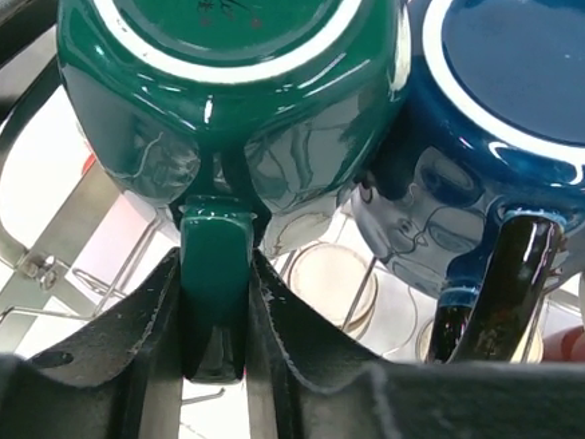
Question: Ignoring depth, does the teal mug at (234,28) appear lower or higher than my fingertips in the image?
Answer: higher

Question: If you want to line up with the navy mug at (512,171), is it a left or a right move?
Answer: right

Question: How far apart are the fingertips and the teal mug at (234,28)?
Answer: 73 millimetres

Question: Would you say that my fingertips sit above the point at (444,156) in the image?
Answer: no

